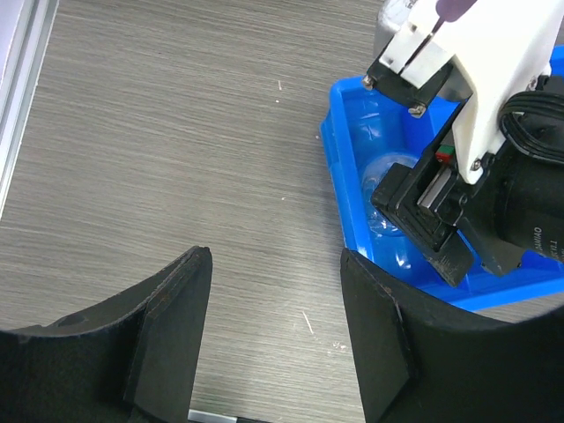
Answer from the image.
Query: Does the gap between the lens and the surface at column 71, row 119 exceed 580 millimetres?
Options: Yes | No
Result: No
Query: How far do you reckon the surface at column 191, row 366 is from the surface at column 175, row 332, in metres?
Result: 0.027 metres
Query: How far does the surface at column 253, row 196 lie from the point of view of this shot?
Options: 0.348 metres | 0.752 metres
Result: 0.348 metres
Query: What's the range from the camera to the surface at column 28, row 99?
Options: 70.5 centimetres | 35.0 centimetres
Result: 35.0 centimetres
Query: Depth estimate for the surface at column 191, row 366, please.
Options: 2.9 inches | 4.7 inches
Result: 4.7 inches
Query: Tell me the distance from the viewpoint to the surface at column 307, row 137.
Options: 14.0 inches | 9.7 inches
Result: 14.0 inches
